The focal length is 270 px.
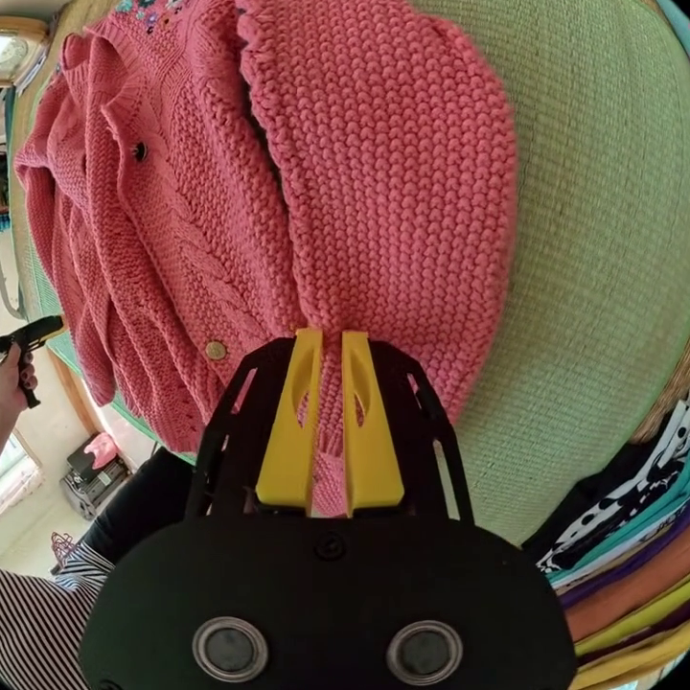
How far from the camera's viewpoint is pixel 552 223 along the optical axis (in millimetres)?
132

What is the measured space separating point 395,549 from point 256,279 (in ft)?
0.641

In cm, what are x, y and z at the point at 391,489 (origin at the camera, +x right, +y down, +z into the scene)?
(1.2, 3.7, 6.3)

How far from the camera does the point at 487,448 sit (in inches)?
8.72

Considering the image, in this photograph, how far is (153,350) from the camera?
10.15 inches

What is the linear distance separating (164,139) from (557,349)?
1.221 feet

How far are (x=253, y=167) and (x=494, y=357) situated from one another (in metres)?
0.214

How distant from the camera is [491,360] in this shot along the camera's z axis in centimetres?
18.6

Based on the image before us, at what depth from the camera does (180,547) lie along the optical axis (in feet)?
0.133

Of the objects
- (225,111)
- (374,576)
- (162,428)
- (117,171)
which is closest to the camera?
(374,576)

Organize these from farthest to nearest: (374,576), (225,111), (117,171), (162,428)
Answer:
(162,428) → (117,171) → (225,111) → (374,576)

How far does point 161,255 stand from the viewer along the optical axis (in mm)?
223

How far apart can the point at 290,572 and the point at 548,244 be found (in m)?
0.205

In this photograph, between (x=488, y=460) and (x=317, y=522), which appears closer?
(x=317, y=522)

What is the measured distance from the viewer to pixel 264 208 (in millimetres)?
158

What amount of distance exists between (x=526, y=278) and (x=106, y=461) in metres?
4.174

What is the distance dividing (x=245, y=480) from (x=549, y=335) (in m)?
0.206

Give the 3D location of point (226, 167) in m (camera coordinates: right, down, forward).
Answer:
(-0.082, -0.126, 0.154)

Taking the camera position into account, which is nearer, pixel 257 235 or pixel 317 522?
pixel 317 522

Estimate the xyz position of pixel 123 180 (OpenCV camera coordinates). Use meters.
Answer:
(-0.214, -0.160, 0.176)

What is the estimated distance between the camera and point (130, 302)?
22.2 centimetres

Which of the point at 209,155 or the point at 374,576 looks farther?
the point at 209,155

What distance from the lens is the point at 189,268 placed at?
0.216 m
